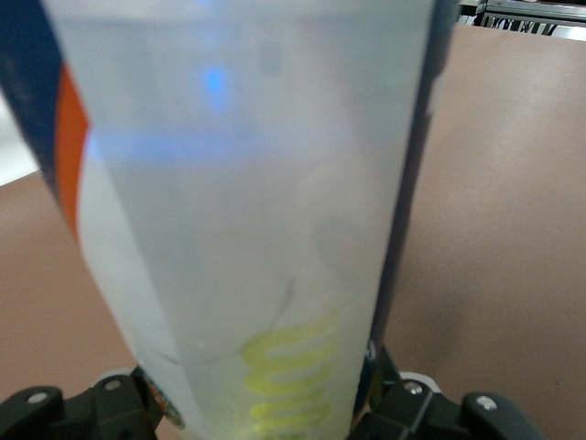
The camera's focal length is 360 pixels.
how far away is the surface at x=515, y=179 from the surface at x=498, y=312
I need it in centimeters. About 19.8 centimeters.
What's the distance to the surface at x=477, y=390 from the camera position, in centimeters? About 20.6 centimeters.
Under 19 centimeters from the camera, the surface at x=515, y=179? No.
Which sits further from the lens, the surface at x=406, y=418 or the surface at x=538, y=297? The surface at x=538, y=297.
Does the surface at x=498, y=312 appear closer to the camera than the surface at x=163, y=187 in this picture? No.
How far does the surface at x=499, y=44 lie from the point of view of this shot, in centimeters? About 84.8 centimeters.
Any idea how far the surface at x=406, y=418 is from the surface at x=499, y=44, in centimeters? About 100.9 centimeters.
